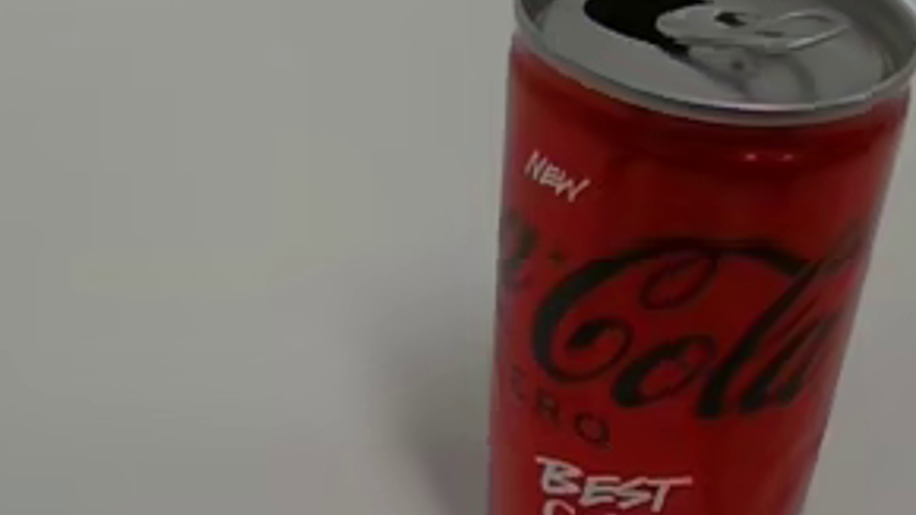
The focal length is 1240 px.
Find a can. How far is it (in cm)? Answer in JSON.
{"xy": [696, 191], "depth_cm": 14.6}
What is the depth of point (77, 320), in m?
0.244
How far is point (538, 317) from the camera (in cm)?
16.6
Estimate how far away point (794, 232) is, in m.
0.151
